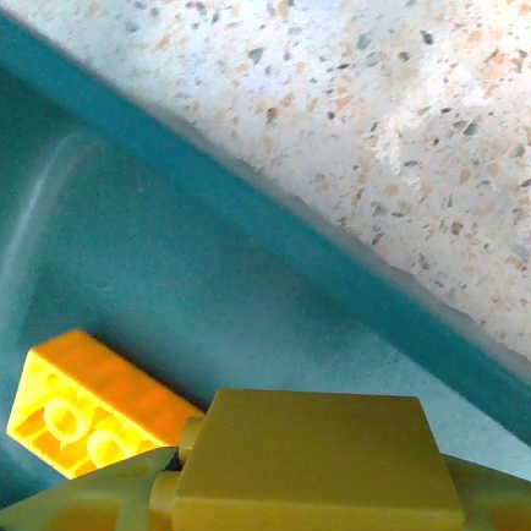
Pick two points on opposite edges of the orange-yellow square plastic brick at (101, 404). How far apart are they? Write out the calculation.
True size ≈ 3.6 cm
Edges: (58, 469), (129, 363)
Apparent size = √((129 - 58)² + (469 - 363)²) = 128 px
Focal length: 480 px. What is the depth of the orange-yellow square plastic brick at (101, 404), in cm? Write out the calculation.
Depth = focal length × true size / apparent size = 480 × 3.6 / 128 = 13.5 cm
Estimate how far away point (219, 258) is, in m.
0.130
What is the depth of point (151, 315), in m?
0.142
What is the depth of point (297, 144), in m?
0.119
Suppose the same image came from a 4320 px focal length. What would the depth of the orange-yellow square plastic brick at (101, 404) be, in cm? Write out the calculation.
Depth = focal length × true size / apparent size = 4320 × 3.6 / 128 = 121.5 cm
